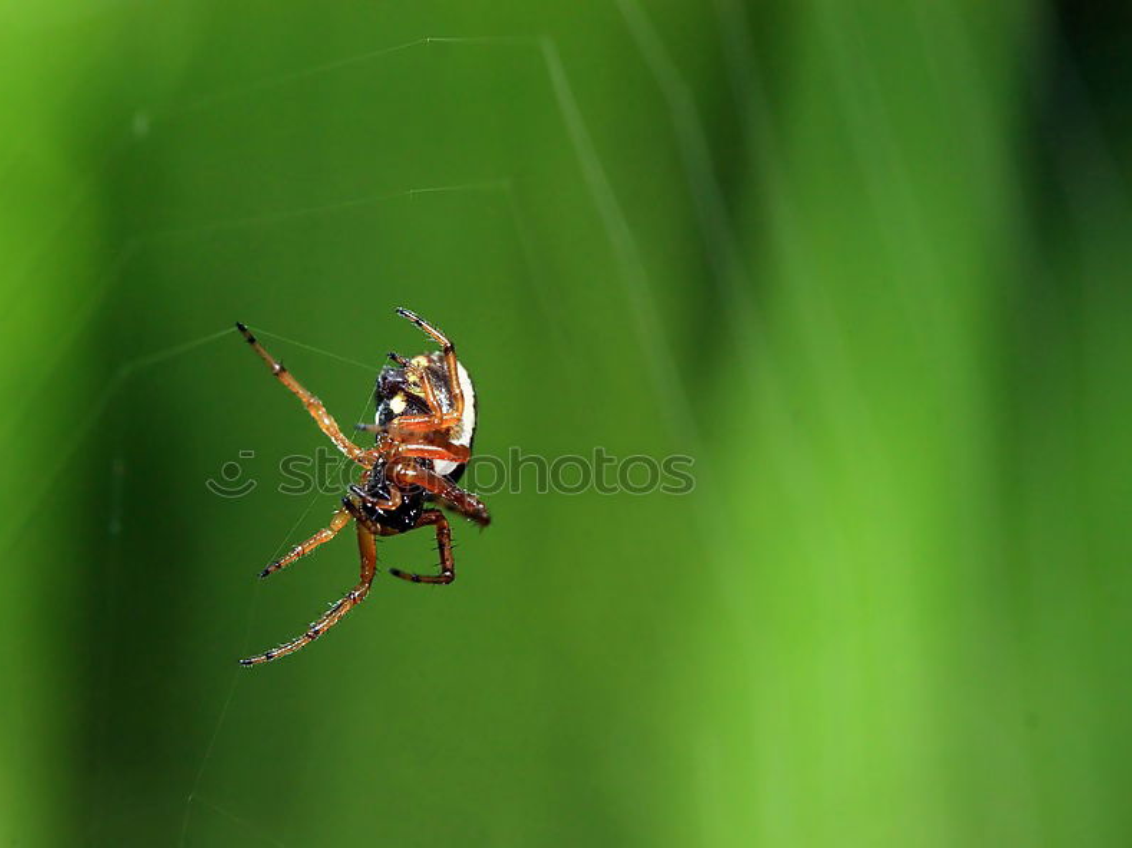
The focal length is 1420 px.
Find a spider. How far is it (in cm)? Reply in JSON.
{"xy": [395, 467], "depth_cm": 5.5}
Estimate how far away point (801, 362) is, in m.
0.051
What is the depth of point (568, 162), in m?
0.054
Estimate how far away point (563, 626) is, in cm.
5.3
